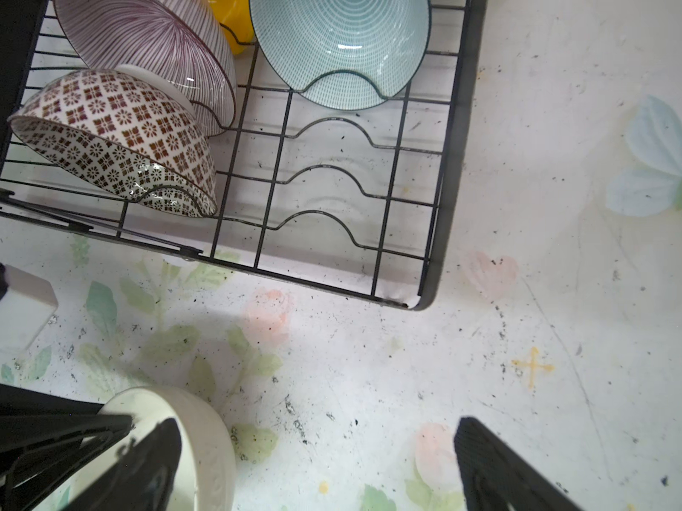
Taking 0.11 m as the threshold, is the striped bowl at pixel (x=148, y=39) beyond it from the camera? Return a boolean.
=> true
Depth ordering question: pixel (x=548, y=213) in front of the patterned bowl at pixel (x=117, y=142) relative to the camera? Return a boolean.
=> false
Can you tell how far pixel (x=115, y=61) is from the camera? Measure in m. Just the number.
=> 0.213
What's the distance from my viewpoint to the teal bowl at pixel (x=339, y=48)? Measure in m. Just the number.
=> 0.231
